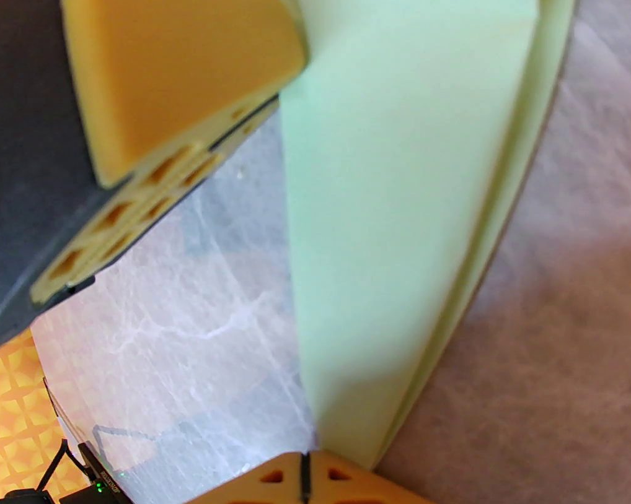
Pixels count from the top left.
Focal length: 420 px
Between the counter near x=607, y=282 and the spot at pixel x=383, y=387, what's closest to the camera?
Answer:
counter near x=607, y=282
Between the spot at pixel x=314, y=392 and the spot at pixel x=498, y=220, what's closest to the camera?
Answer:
spot at pixel x=498, y=220
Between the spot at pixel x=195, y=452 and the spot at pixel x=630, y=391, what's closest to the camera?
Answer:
spot at pixel x=630, y=391
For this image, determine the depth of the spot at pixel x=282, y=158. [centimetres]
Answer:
7.8
